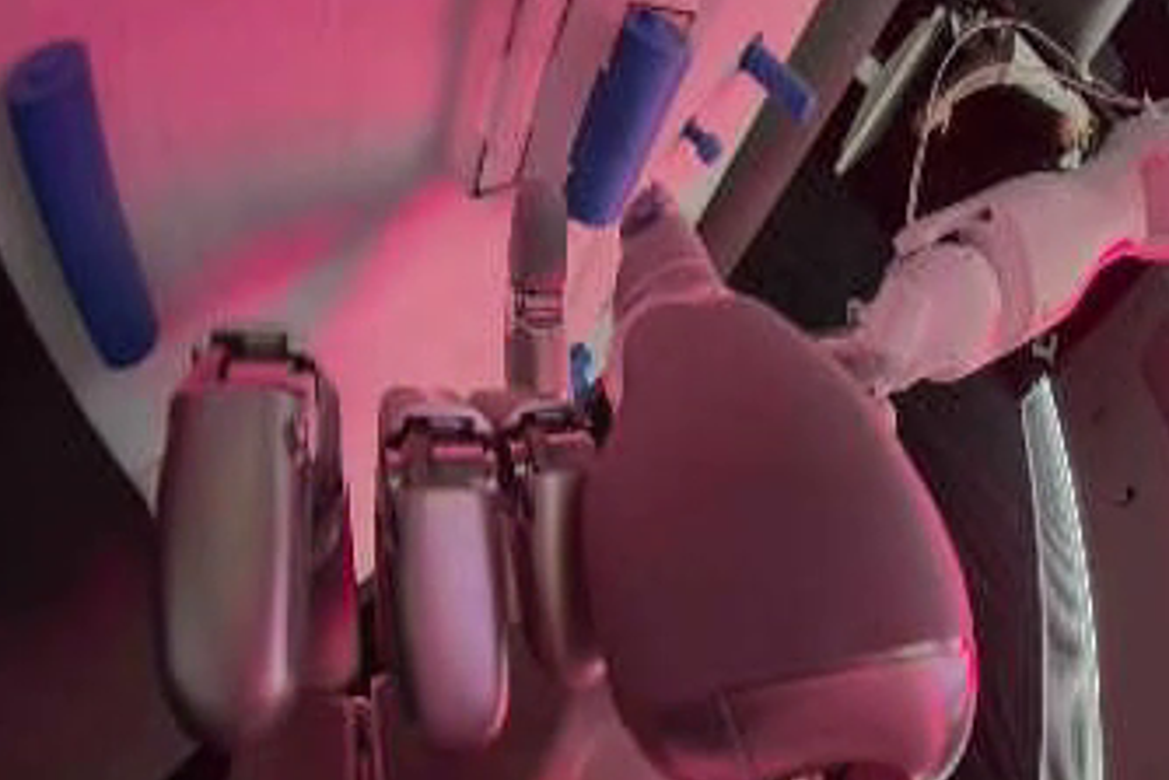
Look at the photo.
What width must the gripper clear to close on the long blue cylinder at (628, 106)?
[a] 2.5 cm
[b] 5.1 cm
a
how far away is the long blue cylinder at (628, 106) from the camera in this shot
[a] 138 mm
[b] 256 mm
a
